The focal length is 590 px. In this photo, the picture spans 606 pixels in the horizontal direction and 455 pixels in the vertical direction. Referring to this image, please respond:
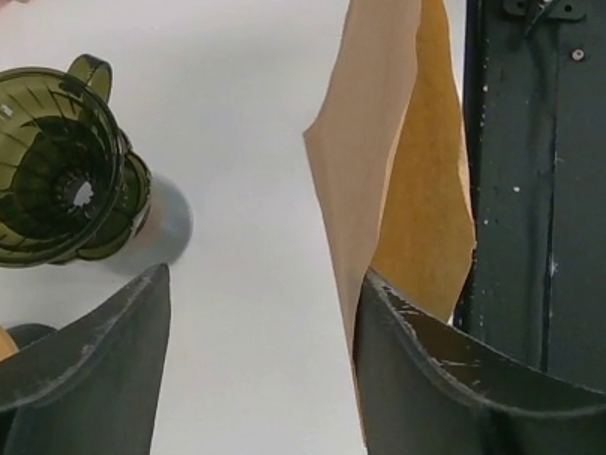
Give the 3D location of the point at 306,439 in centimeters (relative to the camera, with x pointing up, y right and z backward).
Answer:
(-16.7, 0.2, -46.9)

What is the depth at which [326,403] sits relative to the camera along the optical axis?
0.473 meters

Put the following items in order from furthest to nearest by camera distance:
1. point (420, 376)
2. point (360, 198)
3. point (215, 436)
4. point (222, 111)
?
1. point (222, 111)
2. point (215, 436)
3. point (360, 198)
4. point (420, 376)

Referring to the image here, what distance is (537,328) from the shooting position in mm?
475

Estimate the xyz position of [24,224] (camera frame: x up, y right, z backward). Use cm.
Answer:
(0.2, -16.4, -33.5)

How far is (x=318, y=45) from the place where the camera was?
1.698 ft

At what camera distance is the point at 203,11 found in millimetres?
525

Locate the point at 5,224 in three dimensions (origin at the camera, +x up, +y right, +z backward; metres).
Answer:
(0.002, -0.170, -0.323)

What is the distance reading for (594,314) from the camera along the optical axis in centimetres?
47.5

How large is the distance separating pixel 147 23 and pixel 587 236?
0.420 meters

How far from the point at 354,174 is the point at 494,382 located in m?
0.085

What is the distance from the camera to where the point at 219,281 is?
1.601 ft

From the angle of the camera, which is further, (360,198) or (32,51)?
(32,51)

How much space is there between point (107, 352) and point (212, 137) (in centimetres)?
43.2

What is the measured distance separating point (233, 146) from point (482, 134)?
8.31 inches

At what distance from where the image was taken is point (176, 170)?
50.3 cm

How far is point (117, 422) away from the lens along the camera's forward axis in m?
0.093

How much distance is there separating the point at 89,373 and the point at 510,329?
1.455 ft

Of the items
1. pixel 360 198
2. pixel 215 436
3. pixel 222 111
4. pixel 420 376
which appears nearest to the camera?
pixel 420 376

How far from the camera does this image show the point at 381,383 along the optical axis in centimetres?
10.7

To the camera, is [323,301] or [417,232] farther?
[323,301]

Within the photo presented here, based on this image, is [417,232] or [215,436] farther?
[215,436]

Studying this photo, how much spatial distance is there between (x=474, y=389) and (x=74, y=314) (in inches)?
18.40
